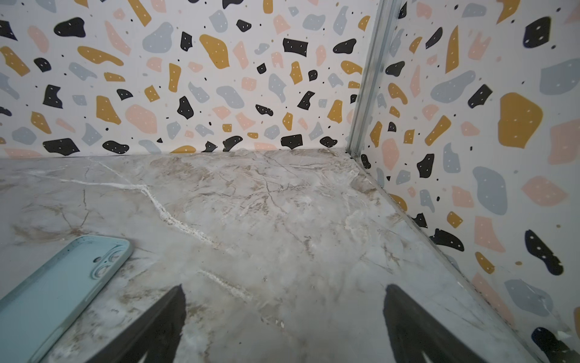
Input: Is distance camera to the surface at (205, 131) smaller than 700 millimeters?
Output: yes
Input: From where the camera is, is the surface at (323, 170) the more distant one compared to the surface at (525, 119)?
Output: yes
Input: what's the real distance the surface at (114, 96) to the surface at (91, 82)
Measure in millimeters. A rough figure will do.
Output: They're about 37 millimeters apart.
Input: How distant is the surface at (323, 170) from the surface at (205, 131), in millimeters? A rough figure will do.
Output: Estimated: 279 millimeters.
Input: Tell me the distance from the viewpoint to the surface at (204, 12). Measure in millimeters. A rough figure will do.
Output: Roughly 361 millimeters from the viewpoint.
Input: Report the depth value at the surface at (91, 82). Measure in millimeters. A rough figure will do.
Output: Maybe 383 millimeters.
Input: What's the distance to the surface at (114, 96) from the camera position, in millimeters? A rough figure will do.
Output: About 400 millimeters from the camera.
